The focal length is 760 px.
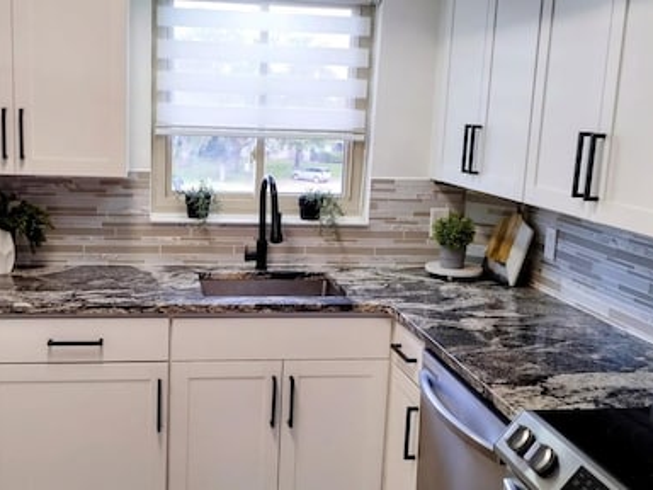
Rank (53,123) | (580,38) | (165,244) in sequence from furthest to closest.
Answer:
(165,244) → (53,123) → (580,38)

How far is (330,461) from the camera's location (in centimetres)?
252

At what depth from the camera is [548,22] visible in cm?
217

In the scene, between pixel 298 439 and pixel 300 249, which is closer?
pixel 298 439

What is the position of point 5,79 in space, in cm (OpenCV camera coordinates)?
(-102, -53, 234)

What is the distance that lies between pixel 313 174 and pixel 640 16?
60.4 inches

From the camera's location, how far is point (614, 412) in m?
1.62

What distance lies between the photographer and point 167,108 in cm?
282

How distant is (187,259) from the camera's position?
2918mm

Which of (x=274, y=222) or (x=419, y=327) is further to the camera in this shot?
(x=274, y=222)

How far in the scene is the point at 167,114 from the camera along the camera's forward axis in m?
2.83

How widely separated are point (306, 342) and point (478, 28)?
3.95ft

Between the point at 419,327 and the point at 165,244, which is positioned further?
the point at 165,244

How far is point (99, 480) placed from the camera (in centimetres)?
236

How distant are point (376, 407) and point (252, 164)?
110 centimetres

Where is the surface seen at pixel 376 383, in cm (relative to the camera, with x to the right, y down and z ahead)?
(16, 45, 250)

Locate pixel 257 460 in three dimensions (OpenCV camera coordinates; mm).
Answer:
(-225, 699, 2463)

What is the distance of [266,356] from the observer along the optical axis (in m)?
2.41

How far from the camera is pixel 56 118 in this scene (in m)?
2.41

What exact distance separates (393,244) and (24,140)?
1.48 m

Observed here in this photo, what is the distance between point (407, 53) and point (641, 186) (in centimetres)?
139

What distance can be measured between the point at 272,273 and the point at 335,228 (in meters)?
0.34

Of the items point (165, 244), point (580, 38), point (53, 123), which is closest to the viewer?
point (580, 38)
